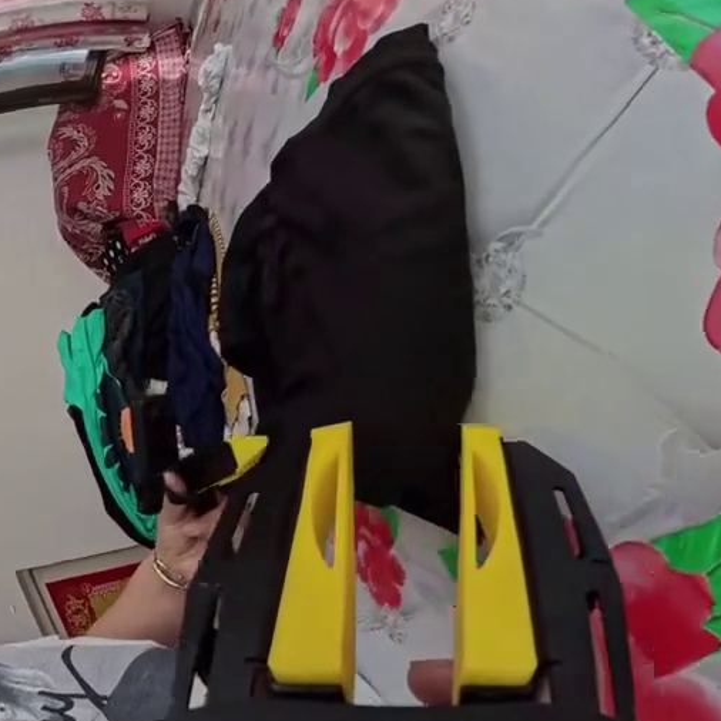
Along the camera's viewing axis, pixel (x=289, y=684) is 0.051 m out.
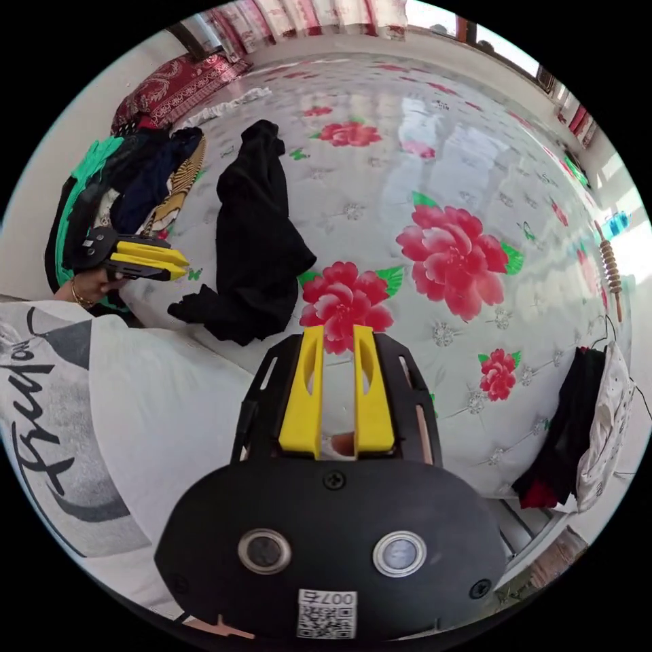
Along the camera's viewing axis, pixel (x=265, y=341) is 0.293 m out.
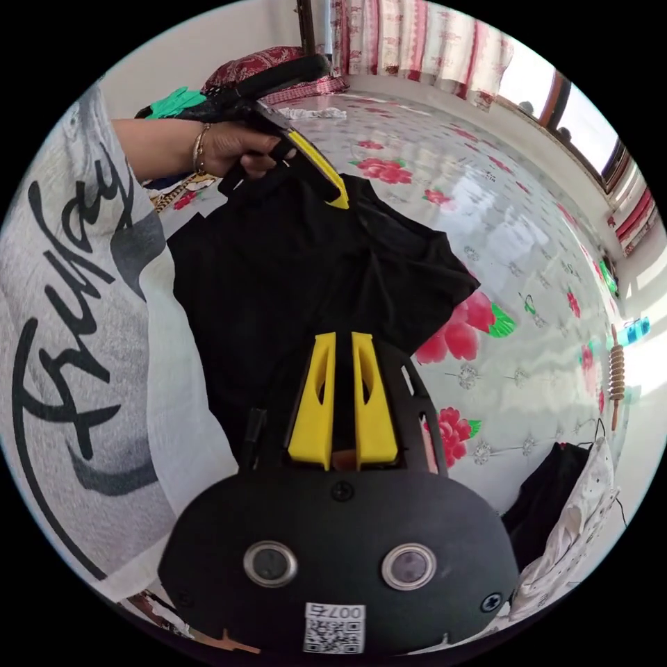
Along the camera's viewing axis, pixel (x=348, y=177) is 0.334 m out.
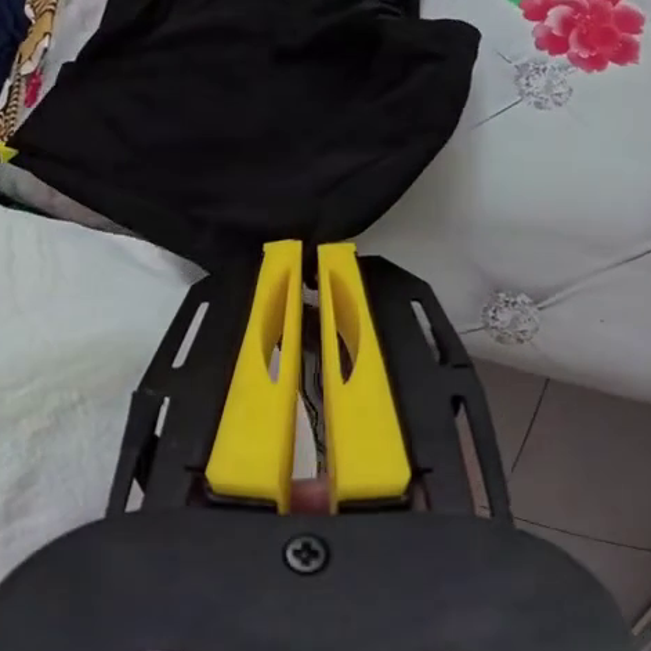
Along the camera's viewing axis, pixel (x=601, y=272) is 0.203 m out.
